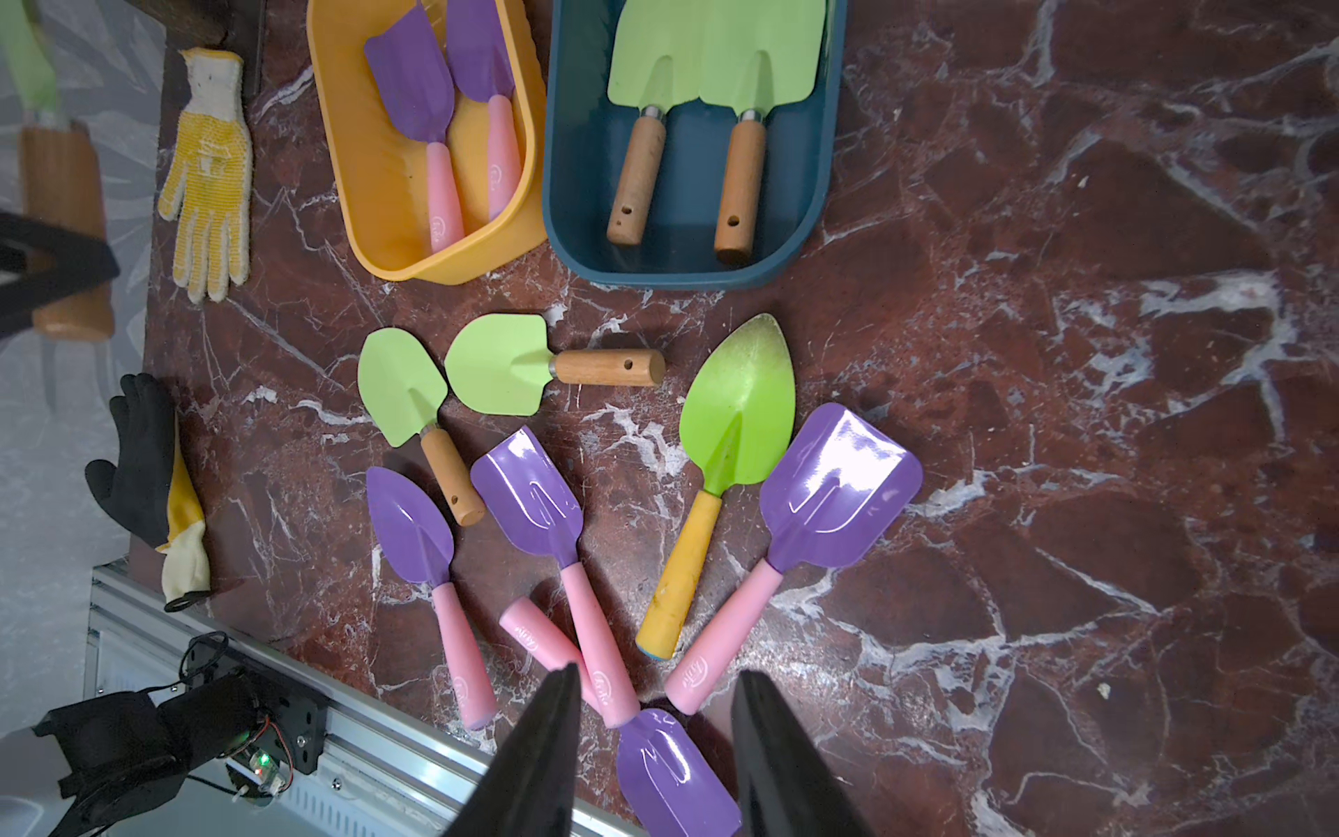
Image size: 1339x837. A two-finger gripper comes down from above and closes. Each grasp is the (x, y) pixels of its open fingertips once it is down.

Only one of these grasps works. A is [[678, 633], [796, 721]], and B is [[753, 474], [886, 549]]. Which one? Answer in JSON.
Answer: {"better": "B", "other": "off_balance"}

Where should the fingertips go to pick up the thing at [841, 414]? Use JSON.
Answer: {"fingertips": [[747, 541], [801, 585]]}

